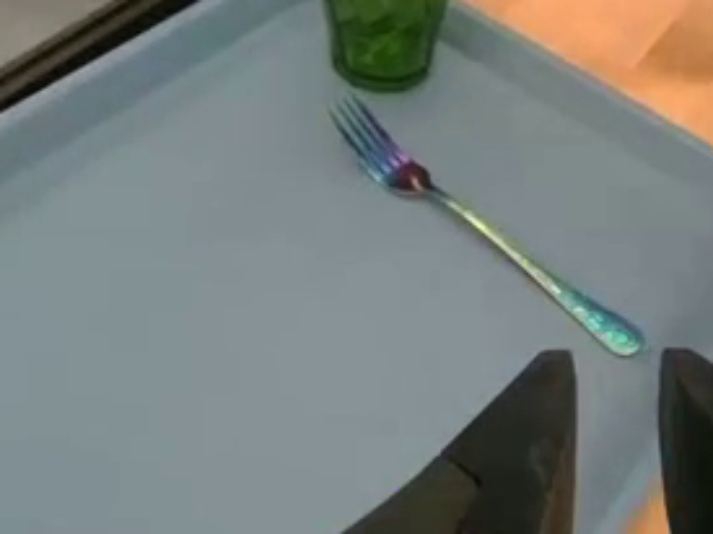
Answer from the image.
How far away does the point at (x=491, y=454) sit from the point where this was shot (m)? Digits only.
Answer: 0.074
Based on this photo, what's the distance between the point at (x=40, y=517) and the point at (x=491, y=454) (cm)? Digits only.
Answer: 32.1
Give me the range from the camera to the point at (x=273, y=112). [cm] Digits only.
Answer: 49.3
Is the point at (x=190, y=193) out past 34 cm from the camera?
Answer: yes
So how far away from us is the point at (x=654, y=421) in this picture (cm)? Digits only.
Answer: 38.1
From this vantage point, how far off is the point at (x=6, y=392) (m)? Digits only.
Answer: 0.388
